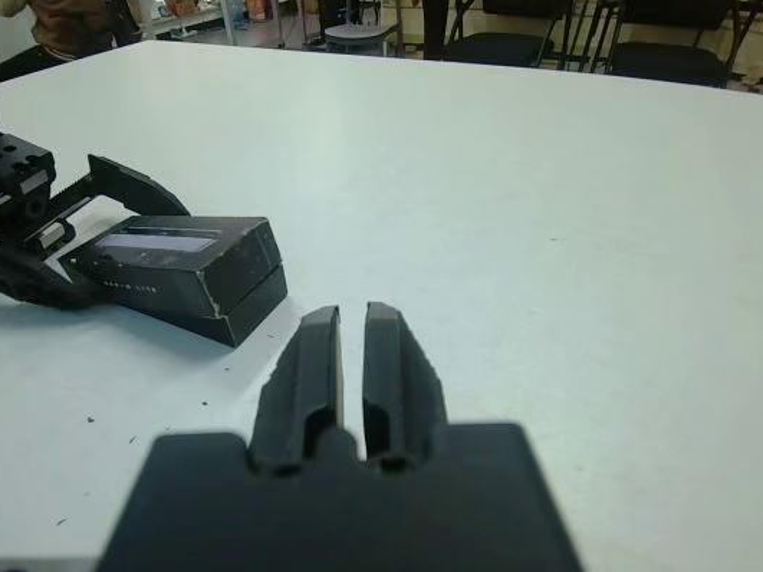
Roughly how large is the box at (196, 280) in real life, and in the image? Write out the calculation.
Actual size ≈ 11.5 cm
Opposite edges: (77, 278), (284, 282)
Size in pixels = √((284 - 77)² + (282 - 278)²) = 207 px
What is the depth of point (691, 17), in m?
1.56
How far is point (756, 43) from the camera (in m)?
1.65
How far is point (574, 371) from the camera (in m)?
0.18
